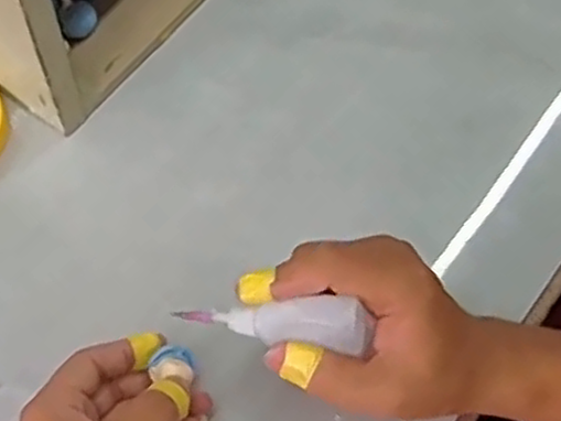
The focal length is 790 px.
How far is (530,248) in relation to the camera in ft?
1.683

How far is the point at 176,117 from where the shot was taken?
0.559 m

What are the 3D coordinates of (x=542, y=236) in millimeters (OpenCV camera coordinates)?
(160, 17, 519)

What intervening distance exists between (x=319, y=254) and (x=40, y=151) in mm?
247

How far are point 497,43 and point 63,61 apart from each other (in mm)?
304

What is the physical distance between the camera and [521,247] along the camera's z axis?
51.2cm

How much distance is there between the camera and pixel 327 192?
0.538 meters

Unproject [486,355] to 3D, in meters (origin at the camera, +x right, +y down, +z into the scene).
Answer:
(0.101, 0.074, 0.414)

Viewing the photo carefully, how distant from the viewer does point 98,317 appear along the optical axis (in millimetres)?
486

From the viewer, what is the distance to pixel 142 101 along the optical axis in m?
0.561

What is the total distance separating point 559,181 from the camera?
540 mm

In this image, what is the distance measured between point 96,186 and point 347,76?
196mm

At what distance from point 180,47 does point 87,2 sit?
0.248 ft

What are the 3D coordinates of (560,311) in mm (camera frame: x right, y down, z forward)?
(246, 92, 747)

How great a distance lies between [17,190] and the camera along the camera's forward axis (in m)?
0.522

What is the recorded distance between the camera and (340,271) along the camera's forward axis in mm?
385

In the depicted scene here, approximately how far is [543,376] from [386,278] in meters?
0.102
